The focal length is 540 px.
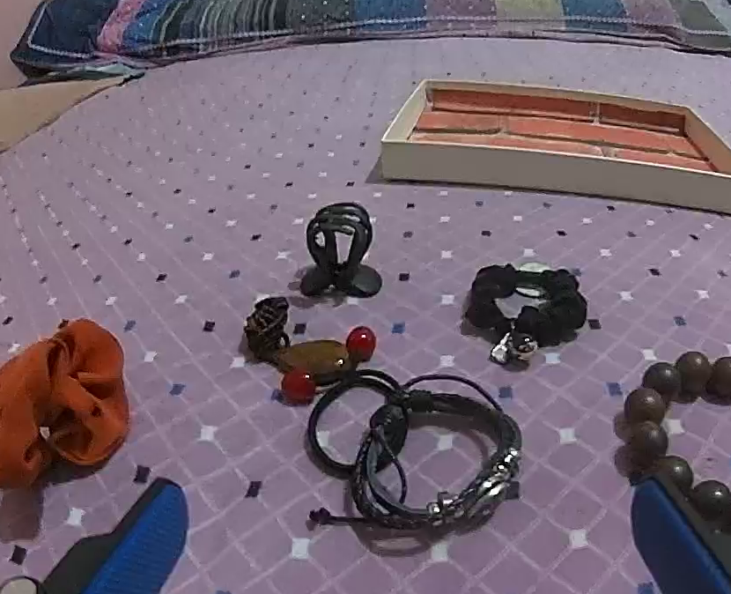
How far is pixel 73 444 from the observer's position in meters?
0.211

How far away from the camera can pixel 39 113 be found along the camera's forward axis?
0.864m

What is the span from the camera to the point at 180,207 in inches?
17.57

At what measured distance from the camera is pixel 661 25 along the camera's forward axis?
1085 mm

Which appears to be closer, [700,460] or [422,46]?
[700,460]

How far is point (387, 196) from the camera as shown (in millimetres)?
434

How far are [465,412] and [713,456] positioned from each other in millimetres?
115

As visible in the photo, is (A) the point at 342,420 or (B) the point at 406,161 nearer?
(A) the point at 342,420

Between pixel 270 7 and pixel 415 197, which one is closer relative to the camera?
pixel 415 197

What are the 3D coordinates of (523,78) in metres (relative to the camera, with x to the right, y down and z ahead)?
(0.237, -0.337, 0.760)

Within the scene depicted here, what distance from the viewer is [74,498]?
0.208 m

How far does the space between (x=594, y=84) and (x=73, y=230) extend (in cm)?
72.4

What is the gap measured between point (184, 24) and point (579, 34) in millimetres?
959

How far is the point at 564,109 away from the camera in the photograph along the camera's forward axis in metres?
0.597

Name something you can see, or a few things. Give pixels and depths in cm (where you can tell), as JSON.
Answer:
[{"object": "white tray", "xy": [569, 172], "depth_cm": 40.9}, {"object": "orange scrunchie", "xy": [54, 403], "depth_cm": 19.6}, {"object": "brown bead bracelet", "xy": [714, 434]}, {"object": "red-bead amber bracelet", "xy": [313, 352]}, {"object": "striped pillow", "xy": [406, 4], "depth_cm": 113.0}, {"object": "black scrunchie", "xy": [525, 295]}]

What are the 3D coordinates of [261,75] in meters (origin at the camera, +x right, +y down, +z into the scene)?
(-0.192, -0.399, 0.911)

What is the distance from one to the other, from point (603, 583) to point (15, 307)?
1.286ft

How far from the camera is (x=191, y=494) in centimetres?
21.0
